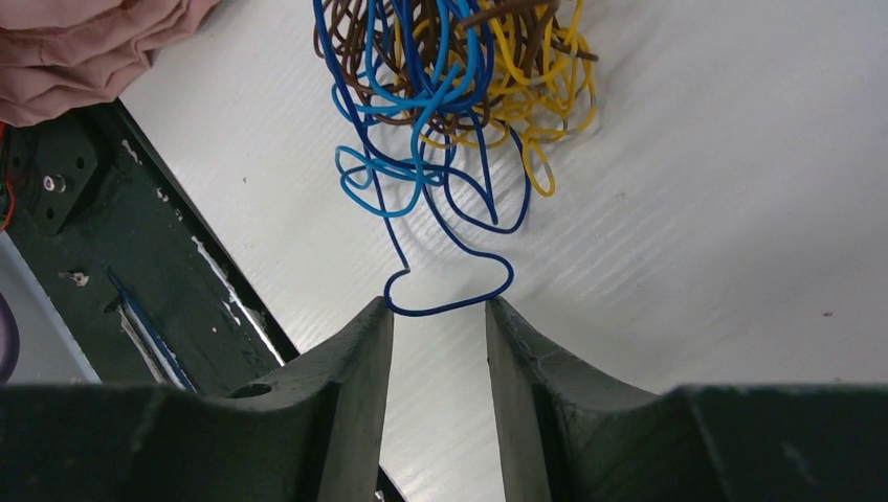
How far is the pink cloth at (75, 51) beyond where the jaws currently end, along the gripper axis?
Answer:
14.0 cm
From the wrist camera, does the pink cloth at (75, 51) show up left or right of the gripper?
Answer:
left
